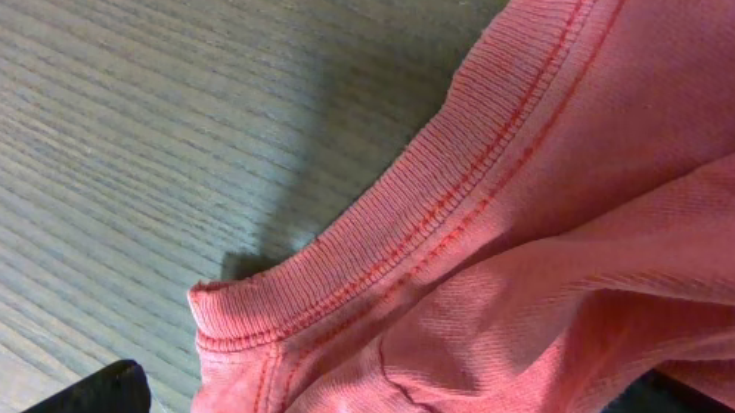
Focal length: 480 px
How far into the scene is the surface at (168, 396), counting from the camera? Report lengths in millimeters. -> Approx. 145 millimeters
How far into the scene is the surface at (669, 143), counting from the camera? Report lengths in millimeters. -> Approx. 95 millimeters
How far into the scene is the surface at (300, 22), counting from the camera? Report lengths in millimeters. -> Approx. 111 millimeters
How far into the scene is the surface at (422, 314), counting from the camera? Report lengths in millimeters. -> Approx. 108 millimeters
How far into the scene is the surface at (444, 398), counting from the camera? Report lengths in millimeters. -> Approx. 105 millimeters
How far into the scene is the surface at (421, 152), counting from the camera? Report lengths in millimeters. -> Approx. 109 millimeters
